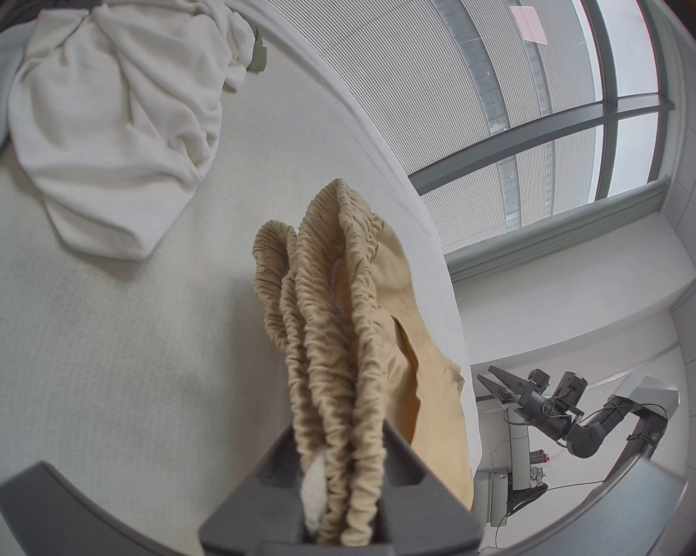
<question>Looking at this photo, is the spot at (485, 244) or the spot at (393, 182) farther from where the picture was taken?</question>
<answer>The spot at (485, 244).</answer>
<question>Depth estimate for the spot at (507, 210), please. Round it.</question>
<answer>141 centimetres.</answer>
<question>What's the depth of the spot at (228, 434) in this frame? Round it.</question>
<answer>7 centimetres.</answer>
